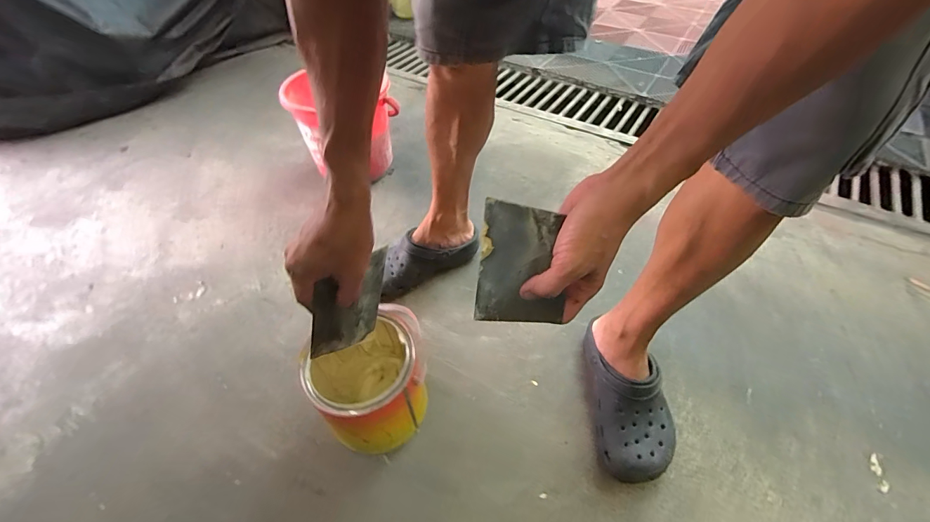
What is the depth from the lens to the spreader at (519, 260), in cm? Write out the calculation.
Opposite edges: (519, 203), (519, 321)
Real size across the line of sight ≈ 11.3 cm
Size in pixels = 321 - 203 = 118 px
Focal length ≈ 400 px
Depth = focal length * real size / size in pixels = 400 * 11.3 / 118 = 38.3 cm
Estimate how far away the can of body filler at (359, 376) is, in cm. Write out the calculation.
Opposite edges: (380, 304), (380, 454)
Real size across the line of sight ≈ 22.6 cm
Size in pixels = 454 - 304 = 150 px
Depth = focal length * real size / size in pixels = 400 * 22.6 / 150 = 60.3 cm
